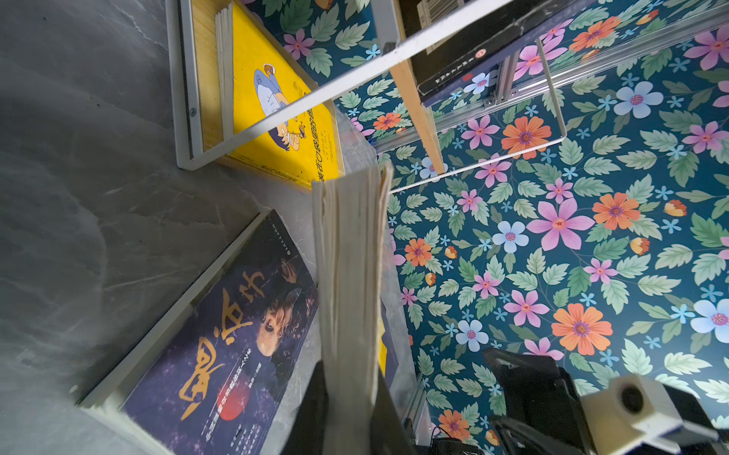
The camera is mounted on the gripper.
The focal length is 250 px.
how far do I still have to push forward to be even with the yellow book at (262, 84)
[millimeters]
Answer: The remaining forward travel before the fingers are even with the yellow book at (262, 84) is 252 millimeters.
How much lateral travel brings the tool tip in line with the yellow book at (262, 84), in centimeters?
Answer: Centering the tool tip on the yellow book at (262, 84) calls for a sideways translation of 9.1 centimeters left.
